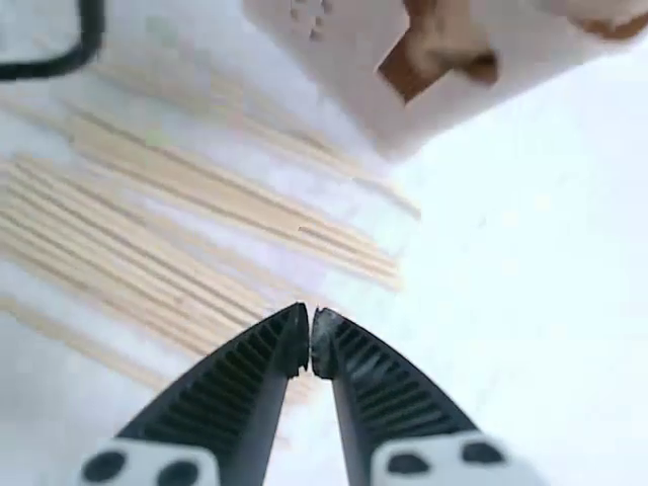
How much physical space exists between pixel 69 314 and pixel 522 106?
29.9 cm

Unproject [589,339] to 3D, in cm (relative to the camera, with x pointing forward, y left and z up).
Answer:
(31.4, -18.4, -7.0)

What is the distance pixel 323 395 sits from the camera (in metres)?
0.278

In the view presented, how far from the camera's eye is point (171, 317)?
259 millimetres

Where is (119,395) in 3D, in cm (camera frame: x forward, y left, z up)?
(25.5, 11.0, -8.8)

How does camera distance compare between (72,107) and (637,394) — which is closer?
(72,107)

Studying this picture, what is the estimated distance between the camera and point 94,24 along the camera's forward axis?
0.247m

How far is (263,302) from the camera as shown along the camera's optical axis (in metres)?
0.268

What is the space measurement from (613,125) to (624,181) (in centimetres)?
4.0

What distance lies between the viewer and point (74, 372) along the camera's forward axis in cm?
25.0

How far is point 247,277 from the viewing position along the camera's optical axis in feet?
0.873

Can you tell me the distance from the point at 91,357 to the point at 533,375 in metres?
0.272

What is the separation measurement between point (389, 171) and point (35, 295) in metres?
0.208

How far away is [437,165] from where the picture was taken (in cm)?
28.8

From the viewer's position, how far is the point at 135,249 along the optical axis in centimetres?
25.2

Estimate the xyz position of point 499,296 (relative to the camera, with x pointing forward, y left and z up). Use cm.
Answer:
(29.9, -11.8, -3.9)

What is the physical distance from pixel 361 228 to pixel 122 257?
0.137m

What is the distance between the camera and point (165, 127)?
0.850ft

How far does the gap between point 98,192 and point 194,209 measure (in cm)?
5.0
